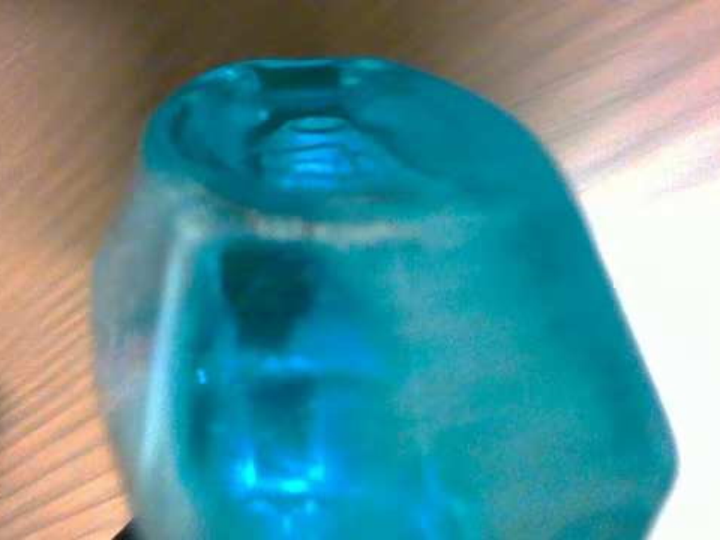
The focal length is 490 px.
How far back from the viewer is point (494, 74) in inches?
3.41

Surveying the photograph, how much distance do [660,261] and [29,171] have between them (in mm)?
134

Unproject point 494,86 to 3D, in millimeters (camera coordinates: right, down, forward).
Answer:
(23, -32, 88)

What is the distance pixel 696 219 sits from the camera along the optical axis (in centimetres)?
9.2

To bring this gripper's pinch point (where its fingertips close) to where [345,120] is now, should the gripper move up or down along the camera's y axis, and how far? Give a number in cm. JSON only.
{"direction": "up", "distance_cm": 6.1}

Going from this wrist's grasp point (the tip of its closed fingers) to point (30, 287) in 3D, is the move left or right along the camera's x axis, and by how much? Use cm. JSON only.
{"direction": "left", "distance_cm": 7.6}

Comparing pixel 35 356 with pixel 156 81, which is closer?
pixel 156 81

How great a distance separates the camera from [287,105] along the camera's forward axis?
0.288ft

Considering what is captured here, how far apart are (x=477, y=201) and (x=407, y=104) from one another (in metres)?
0.021

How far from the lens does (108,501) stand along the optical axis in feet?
0.476

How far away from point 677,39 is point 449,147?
39 millimetres

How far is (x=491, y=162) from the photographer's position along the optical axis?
87 millimetres

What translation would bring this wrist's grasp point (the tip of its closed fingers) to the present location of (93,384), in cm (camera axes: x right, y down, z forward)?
(-6.5, -0.3, 3.3)

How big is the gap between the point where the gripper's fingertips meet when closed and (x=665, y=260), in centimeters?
7.4

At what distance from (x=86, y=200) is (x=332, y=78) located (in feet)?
0.207

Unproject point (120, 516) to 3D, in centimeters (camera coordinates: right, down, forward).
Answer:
(-7.5, 7.8, 14.7)

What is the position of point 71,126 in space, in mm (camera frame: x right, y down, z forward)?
(-62, -31, 99)

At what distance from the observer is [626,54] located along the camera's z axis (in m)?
0.083

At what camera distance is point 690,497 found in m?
0.115

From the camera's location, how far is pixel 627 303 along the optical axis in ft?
0.327

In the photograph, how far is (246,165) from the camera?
0.300 ft

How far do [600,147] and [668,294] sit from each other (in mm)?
32

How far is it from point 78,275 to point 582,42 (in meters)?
0.117

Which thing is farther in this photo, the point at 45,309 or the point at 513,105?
the point at 45,309

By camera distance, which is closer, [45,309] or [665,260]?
[665,260]
